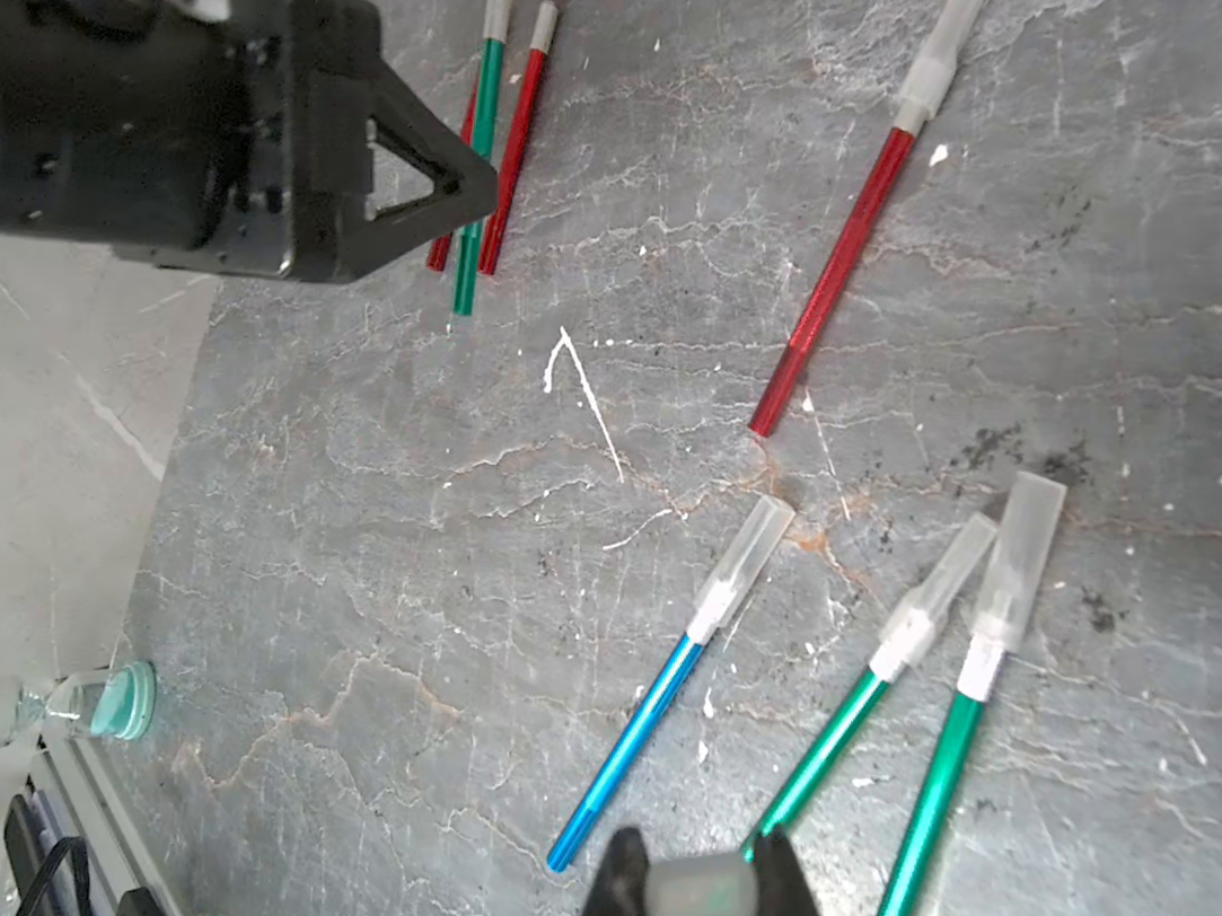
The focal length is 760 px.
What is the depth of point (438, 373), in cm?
34.6
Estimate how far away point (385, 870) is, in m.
0.314
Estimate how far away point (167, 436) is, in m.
0.583
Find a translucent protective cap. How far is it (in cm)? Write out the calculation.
Pixel: (758, 537)
Edges: (694, 639), (779, 500)
Size in pixels = √((779 - 694)² + (639 - 500)²) = 163 px
Real size ≈ 4.9 cm
Depth = focal length × real size / size in pixels = 760 × 4.9 / 163 = 22.8 cm
